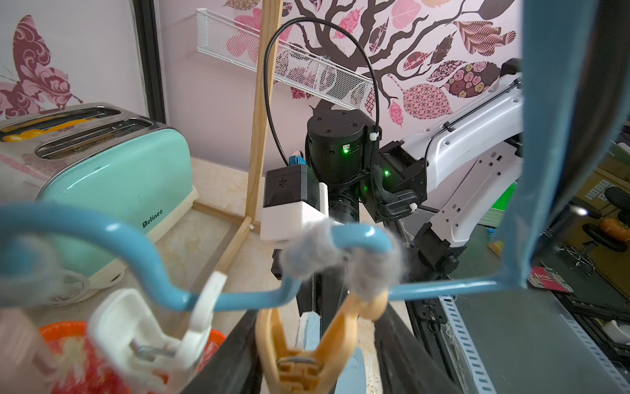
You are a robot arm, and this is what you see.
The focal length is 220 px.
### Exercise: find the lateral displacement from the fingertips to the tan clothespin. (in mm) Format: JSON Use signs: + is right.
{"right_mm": -7}

